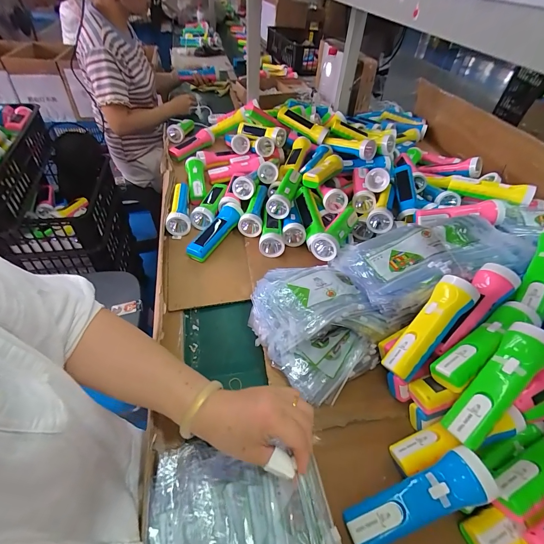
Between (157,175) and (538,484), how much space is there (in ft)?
4.509

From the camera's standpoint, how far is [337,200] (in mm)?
695

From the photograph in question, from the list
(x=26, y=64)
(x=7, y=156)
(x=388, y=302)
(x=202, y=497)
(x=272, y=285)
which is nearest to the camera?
(x=202, y=497)

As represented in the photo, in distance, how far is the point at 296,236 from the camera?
0.665 m

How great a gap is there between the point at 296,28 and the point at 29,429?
208.4 cm

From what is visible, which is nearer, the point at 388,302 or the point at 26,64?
the point at 388,302

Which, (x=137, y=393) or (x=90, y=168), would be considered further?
(x=90, y=168)

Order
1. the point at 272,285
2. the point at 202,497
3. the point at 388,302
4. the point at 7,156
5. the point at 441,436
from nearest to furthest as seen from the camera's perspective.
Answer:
the point at 202,497
the point at 441,436
the point at 388,302
the point at 272,285
the point at 7,156

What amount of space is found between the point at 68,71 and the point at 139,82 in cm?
57.3

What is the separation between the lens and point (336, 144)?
0.868 m

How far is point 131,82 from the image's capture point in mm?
1035

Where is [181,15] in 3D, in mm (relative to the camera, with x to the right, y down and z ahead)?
(-658, -1868, 2187)

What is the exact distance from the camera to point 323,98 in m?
1.480

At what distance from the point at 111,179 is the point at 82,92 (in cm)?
53.7

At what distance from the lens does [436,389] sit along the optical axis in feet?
1.326

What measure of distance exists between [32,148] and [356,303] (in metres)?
1.098

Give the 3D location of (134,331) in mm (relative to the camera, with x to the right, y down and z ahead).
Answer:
(-175, 76, 384)

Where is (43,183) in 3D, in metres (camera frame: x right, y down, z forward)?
(-0.824, -0.318, 1.084)

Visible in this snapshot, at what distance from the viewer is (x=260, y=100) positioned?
1.214 metres

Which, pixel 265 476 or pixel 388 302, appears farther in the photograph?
pixel 388 302

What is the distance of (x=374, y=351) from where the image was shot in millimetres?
474

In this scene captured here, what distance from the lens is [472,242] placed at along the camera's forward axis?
20.38 inches

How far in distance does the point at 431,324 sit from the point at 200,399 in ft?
1.053
